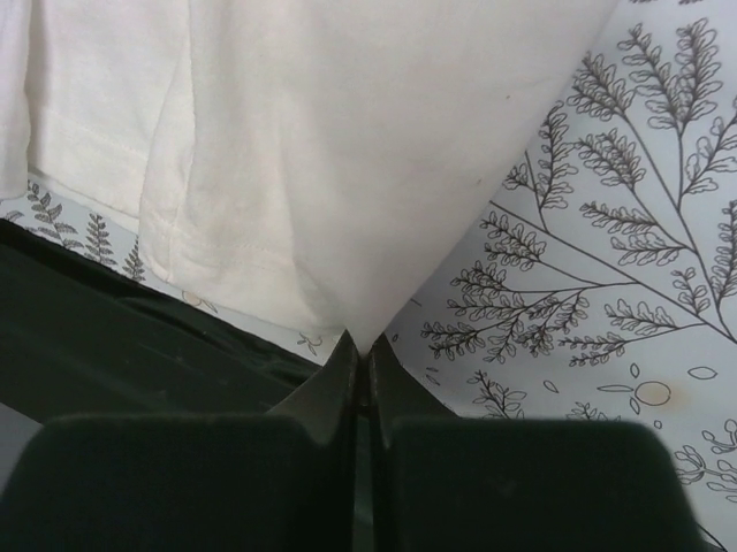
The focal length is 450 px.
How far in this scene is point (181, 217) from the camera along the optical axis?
14.3 cm

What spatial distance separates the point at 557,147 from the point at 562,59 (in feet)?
0.065

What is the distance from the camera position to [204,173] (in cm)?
13.4

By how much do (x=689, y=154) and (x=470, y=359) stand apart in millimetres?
80

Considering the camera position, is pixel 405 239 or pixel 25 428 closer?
pixel 405 239

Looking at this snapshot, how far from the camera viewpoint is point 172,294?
176 mm

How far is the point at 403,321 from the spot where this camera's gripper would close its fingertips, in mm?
14

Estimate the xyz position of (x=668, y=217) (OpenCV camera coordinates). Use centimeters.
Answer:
(7.3, -1.5, 10.9)

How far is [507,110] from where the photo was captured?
0.356ft

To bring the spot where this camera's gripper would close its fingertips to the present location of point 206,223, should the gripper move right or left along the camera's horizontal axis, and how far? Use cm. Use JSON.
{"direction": "left", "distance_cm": 4.9}

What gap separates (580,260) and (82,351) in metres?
0.222

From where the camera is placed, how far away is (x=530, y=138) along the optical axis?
0.111 m

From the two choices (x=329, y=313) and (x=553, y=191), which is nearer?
(x=553, y=191)

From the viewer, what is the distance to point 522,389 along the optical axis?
14.4 cm

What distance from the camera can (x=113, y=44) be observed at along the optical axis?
136 mm

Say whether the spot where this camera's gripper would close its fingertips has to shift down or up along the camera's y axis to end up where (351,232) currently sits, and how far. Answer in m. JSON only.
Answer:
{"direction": "up", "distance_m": 0.033}

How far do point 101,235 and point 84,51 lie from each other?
6.6cm

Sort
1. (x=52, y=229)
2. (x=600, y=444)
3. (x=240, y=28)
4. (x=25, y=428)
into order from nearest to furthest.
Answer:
(x=600, y=444), (x=240, y=28), (x=52, y=229), (x=25, y=428)

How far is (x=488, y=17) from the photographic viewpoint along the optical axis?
0.326 ft

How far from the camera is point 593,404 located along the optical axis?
0.454 feet

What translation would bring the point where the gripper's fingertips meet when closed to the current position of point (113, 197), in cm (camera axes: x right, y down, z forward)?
(-9.2, -5.0, 1.5)

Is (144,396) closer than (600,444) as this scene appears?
No

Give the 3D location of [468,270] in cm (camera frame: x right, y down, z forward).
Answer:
(2.9, -0.3, 13.2)

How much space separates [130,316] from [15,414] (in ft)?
0.498

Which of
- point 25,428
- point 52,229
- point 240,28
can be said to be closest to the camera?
point 240,28

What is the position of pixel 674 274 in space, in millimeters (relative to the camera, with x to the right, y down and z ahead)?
(78, -2, 114)

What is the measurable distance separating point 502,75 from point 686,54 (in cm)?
3.7
